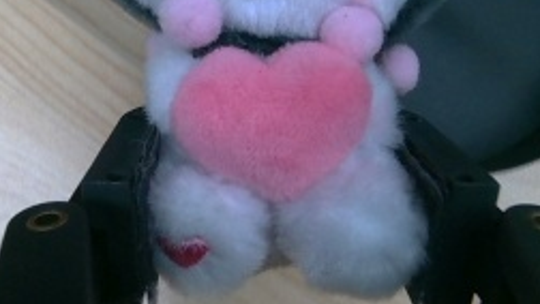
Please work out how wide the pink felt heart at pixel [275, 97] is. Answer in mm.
About 27 millimetres.
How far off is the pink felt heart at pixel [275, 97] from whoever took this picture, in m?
About 0.060 metres.
